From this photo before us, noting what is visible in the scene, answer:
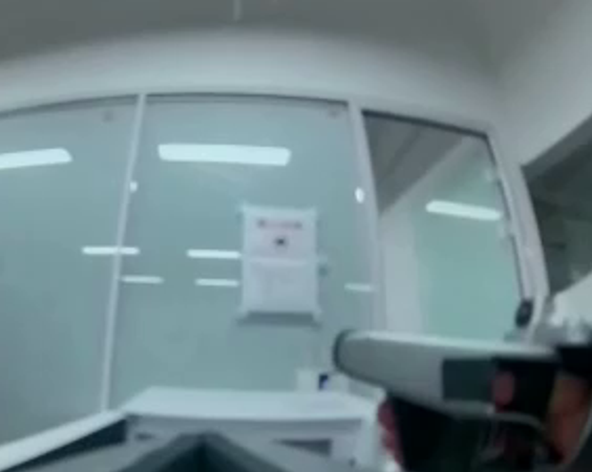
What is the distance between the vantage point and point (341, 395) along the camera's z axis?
61.1 centimetres

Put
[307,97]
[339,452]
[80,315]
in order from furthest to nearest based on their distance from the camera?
[307,97] → [80,315] → [339,452]

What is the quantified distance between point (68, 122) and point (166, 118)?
0.531 m

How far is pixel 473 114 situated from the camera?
194.1 cm

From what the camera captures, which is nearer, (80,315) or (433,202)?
(80,315)

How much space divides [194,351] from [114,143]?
1.046 metres

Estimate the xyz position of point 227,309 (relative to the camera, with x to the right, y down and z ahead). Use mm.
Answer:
(-255, 284, 1182)

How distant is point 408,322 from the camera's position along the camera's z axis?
1.560 metres

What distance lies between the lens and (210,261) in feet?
4.042

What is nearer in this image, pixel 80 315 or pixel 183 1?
pixel 80 315

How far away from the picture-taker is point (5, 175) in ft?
3.752

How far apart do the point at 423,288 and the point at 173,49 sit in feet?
6.123

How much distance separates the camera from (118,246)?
3.793 ft

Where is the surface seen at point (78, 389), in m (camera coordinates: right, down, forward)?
(-0.805, 0.587, 0.922)

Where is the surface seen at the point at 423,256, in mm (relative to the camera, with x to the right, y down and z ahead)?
(662, 98, 1693)

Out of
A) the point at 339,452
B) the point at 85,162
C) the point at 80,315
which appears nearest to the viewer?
the point at 339,452

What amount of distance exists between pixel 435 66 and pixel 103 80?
201.6cm

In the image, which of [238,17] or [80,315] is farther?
[238,17]

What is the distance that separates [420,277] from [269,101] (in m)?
1.165

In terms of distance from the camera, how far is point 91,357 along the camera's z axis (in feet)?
3.210

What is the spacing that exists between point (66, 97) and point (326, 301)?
1663 mm

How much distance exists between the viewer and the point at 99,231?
45.75 inches

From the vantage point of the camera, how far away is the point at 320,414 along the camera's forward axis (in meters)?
0.410
